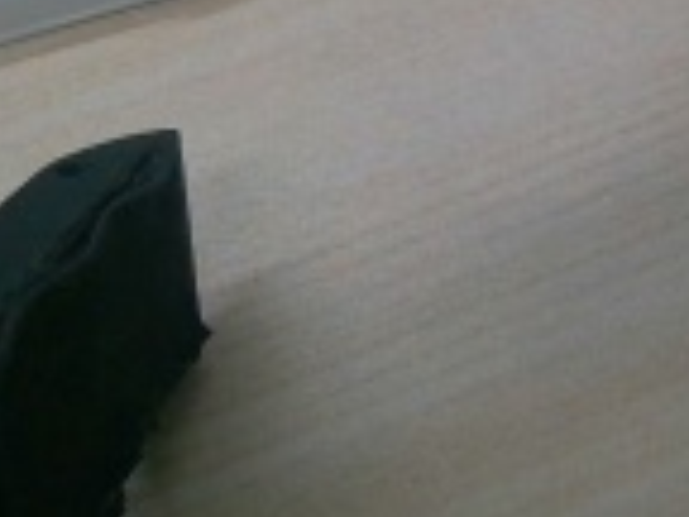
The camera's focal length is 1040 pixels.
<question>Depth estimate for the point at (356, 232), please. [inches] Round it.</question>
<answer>It's 5 inches away.</answer>
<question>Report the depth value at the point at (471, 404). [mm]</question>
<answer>It's roughly 106 millimetres from the lens.</answer>
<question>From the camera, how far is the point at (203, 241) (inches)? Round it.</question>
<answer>Approximately 5 inches.</answer>
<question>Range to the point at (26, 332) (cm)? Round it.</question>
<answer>Roughly 7 centimetres.</answer>
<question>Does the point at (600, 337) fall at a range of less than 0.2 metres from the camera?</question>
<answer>yes</answer>
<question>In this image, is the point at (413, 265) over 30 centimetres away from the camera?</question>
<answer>no</answer>
